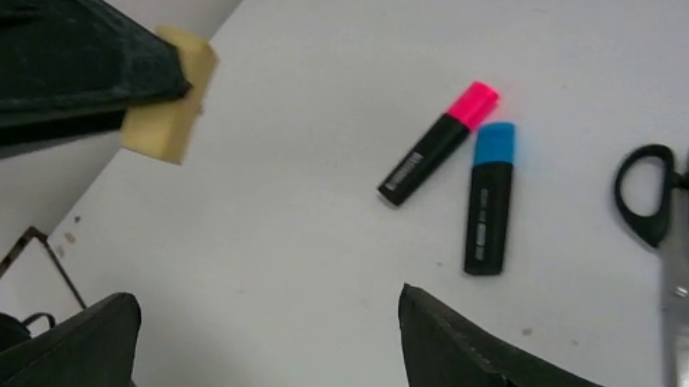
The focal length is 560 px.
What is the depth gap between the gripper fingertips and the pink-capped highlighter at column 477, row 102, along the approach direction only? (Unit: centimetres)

Approximately 23.3 centimetres.

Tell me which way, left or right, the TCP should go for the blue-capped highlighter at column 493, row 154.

Right.

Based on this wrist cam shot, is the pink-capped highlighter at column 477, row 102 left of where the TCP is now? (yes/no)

No.

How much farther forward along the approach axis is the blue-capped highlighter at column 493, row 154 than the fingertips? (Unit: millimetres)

Approximately 183 millimetres.

